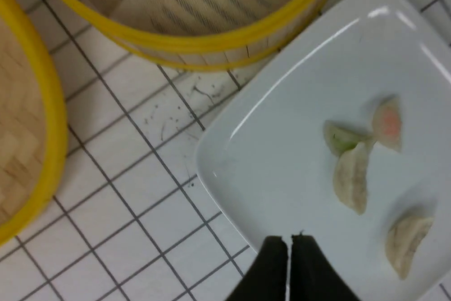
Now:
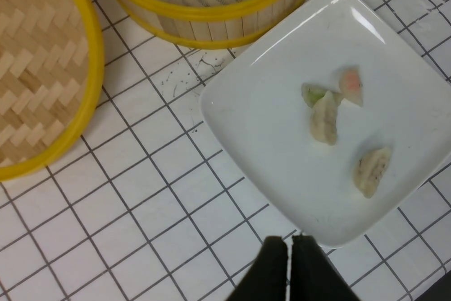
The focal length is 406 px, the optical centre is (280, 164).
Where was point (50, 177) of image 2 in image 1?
[20, 247]
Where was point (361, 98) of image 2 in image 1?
[399, 141]
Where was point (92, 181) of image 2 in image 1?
[71, 250]
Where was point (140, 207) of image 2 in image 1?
[131, 281]
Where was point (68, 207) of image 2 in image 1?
[46, 282]
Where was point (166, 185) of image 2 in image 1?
[160, 254]
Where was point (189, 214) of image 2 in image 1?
[189, 289]
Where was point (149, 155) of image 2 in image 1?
[137, 216]
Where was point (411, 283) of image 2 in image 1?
out of view
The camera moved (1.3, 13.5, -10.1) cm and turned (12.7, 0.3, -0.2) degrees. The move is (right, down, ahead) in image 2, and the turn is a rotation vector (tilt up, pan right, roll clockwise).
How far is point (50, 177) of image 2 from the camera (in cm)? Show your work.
Same point in image 1: (20, 247)
Lens distortion: small
With the camera's turn undone = (20, 247) rotated by (-12.7, -0.3, 0.2) degrees = (-3, 346)
Disparity in y = 346 - 177 = 169 px
Pixels from centre = 346 - 164 = 182 px
Depth = (focal length * move down - pixels from centre * move ahead) / disparity = (406 * 13.5 - 182 * (-10.1)) / 169 = (5481 - (-1838.2)) / 169 = 7319.2 / 169 = 43.3 cm
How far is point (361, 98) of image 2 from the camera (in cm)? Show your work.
Same point in image 1: (399, 141)
Lens distortion: small
With the camera's turn undone = (399, 141) rotated by (-12.7, -0.3, 0.2) degrees = (398, 232)
Disparity in y = 232 - 98 = 134 px
Pixels from centre = 232 - 164 = 68 px
Depth = (focal length * move down - pixels from centre * move ahead) / disparity = (406 * 13.5 - 68 * (-10.1)) / 134 = (5481 - (-686.8)) / 134 = 6167.8 / 134 = 46.0 cm
